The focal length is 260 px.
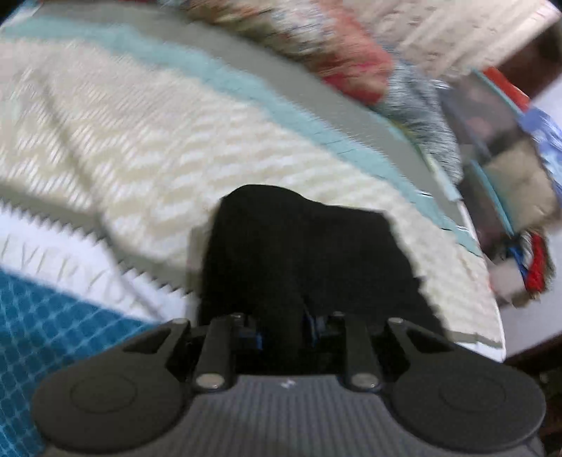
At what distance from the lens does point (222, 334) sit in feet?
0.272

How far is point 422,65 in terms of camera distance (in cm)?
105.0

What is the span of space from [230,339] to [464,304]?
0.516 meters

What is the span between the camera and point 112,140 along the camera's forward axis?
17.3cm

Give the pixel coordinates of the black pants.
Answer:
[301, 246]

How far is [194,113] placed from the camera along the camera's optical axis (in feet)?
0.842

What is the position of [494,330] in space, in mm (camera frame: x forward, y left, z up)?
(486, -535, -232)

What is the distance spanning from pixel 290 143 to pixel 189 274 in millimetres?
236

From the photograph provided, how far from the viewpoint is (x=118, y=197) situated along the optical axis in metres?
0.161

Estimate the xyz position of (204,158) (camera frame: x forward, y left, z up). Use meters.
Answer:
(0.235, 0.080, 0.079)

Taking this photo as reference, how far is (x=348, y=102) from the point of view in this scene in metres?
0.588

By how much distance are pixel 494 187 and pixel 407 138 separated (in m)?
0.442

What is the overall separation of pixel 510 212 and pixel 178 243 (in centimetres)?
105.3

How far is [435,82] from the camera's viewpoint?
109.1cm

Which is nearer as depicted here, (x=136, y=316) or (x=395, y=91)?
(x=136, y=316)

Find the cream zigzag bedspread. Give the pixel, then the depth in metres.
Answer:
(147, 148), 0.196 metres

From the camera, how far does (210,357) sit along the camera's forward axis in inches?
2.67

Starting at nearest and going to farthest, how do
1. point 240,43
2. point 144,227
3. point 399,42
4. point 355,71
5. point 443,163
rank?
1. point 144,227
2. point 240,43
3. point 355,71
4. point 443,163
5. point 399,42

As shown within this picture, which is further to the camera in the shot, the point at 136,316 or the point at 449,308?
the point at 449,308
